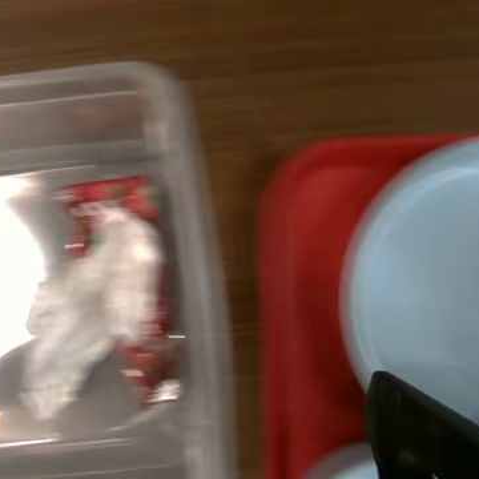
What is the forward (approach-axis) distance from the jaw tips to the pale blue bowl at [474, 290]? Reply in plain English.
The gripper's remaining advance to be level with the pale blue bowl is 14.0 cm.
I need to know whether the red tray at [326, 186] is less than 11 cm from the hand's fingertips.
no
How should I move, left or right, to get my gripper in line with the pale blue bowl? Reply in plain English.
From the hand's current position, the pale blue bowl is to the right.
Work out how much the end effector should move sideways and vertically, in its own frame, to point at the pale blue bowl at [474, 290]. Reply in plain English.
The sideways and vertical offset from the gripper's axis to the pale blue bowl at [474, 290] is 17.1 cm to the right and 6.3 cm down.
